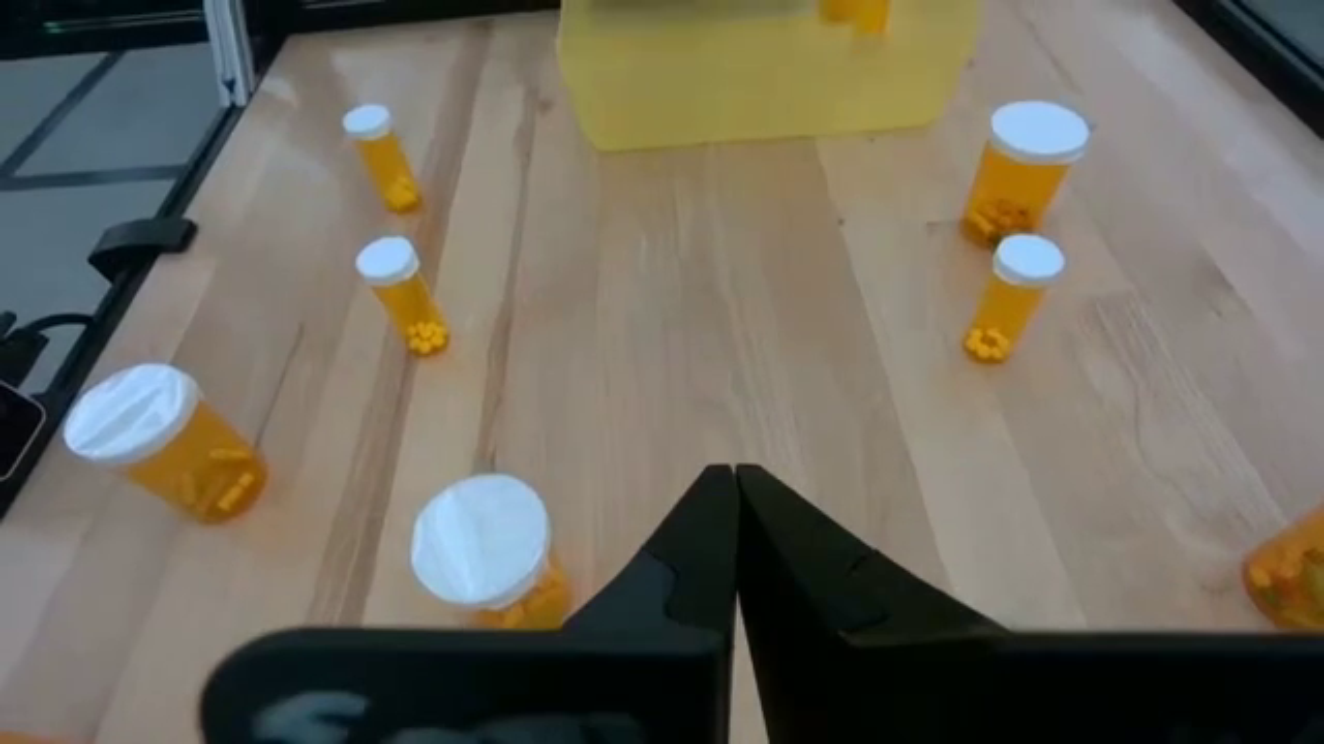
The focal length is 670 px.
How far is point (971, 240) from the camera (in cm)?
37.2
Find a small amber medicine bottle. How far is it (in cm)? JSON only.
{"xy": [365, 122], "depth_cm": 37.6}
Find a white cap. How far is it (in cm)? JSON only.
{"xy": [131, 414], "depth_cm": 25.6}
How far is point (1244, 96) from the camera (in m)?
0.434
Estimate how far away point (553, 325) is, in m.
0.356
